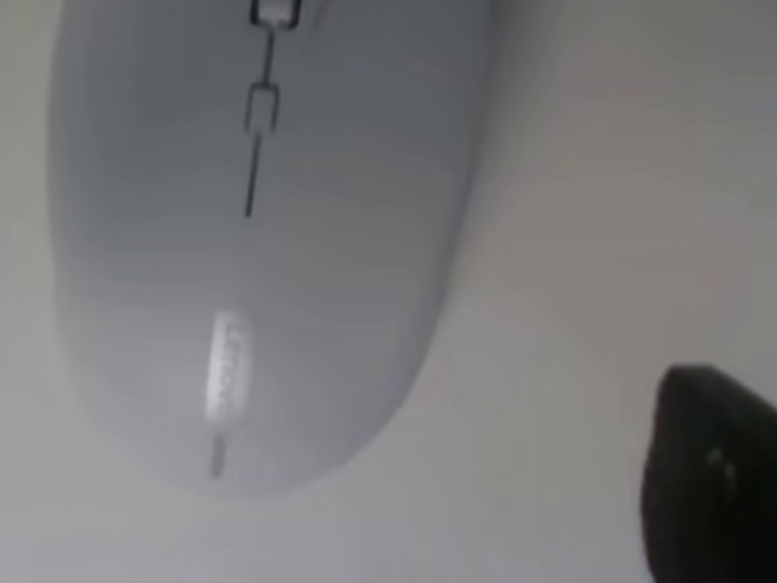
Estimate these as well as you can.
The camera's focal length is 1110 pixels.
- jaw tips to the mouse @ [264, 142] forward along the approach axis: 3.7 centimeters
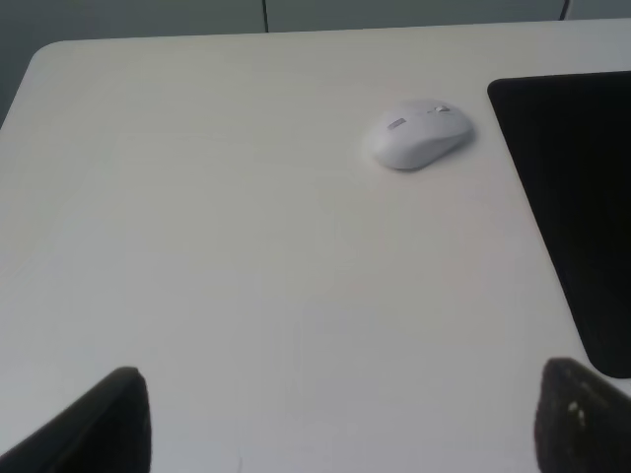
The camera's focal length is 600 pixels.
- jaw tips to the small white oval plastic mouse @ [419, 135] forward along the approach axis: 41.9 centimeters
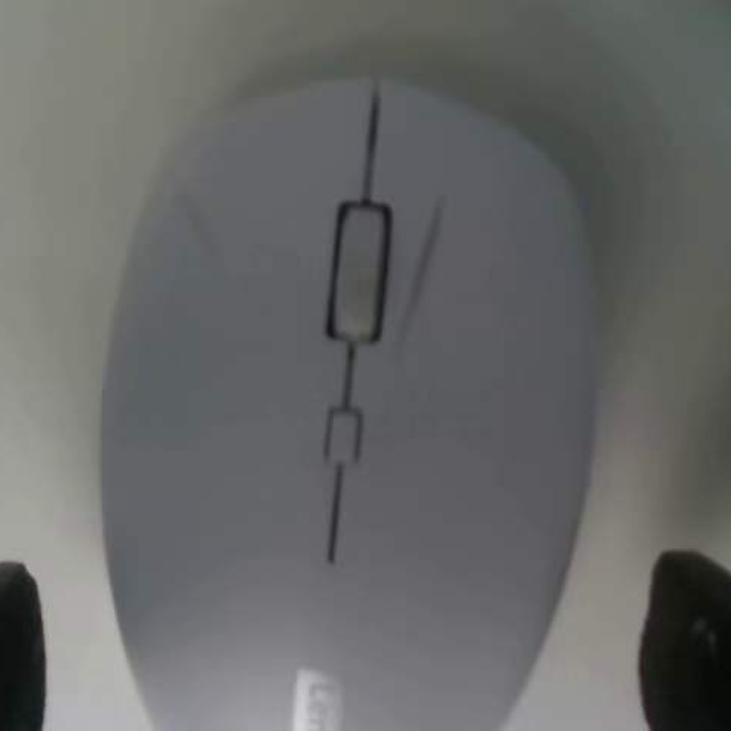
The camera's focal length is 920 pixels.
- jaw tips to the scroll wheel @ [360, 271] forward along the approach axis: 0.5 centimeters
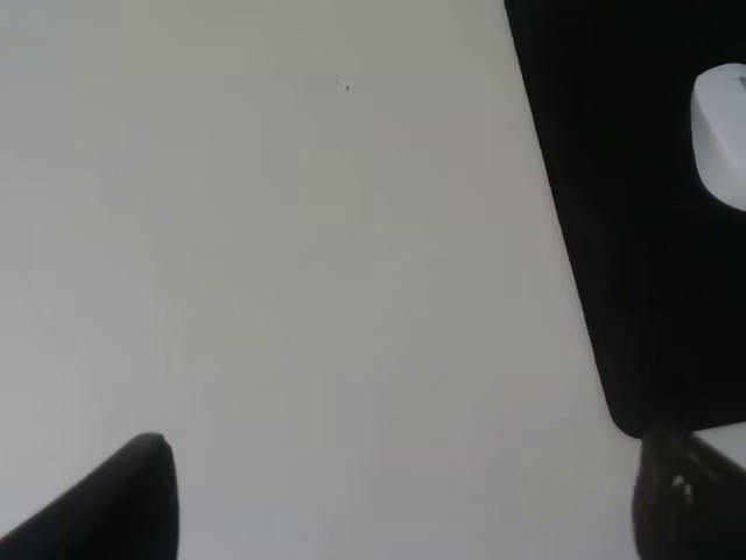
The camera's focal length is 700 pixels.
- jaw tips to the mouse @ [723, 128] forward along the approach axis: 31.0 centimeters
